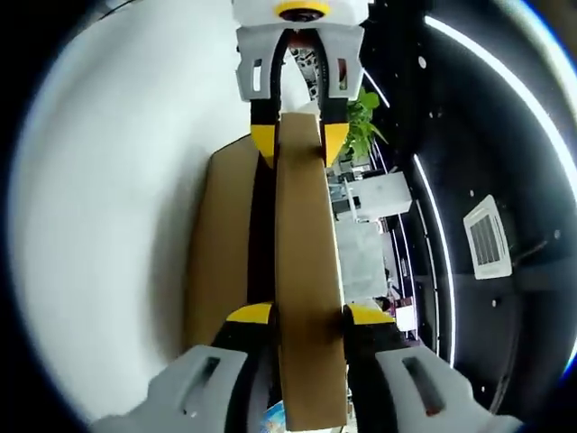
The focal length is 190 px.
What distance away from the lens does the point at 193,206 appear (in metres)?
0.195

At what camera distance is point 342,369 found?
0.262 ft

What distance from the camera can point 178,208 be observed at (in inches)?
6.79

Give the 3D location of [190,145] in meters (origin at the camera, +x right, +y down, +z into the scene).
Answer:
(-0.142, -0.096, 0.199)

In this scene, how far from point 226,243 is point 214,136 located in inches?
7.26

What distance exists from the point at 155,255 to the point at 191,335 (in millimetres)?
84

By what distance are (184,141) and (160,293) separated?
0.582 feet

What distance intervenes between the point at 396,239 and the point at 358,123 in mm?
4977

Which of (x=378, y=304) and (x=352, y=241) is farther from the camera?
(x=378, y=304)

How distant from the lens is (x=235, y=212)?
0.537ft

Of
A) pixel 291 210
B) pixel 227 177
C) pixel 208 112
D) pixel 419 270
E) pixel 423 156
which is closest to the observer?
pixel 291 210

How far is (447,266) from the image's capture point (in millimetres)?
2913

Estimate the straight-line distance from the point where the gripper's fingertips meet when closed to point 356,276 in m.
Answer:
0.957

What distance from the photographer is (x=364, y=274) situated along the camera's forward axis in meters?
1.005

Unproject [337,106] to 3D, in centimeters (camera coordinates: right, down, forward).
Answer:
(2.8, -9.0, 12.9)

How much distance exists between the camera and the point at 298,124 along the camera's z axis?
0.186 meters

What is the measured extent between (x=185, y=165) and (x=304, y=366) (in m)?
0.229

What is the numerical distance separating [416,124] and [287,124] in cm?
424.6

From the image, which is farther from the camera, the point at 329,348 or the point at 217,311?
the point at 217,311

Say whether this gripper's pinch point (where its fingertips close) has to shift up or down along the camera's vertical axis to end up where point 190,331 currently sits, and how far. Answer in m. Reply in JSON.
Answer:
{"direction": "down", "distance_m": 0.054}

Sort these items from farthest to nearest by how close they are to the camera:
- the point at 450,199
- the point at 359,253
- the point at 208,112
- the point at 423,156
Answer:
the point at 423,156 → the point at 450,199 → the point at 359,253 → the point at 208,112

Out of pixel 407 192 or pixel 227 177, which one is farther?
pixel 407 192

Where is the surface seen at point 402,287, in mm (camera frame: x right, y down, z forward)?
(2777, 1842, 4497)

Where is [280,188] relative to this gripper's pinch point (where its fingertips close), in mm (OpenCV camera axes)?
(-27, -79, 10)

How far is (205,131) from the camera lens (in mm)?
226

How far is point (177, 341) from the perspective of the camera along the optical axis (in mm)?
126

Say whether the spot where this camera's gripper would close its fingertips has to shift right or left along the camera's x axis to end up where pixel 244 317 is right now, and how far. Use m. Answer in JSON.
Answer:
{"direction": "left", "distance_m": 0.040}
